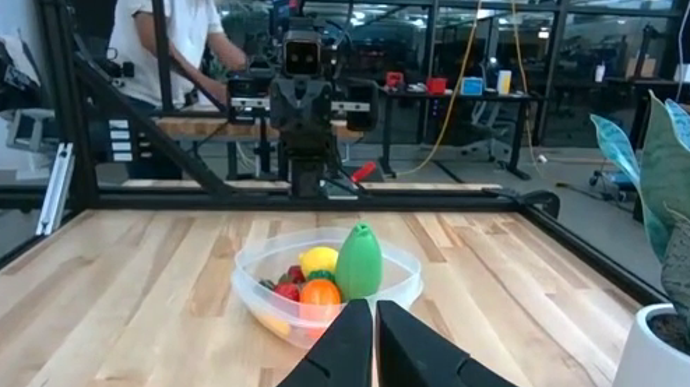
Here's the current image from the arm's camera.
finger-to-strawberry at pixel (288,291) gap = 31.5 cm
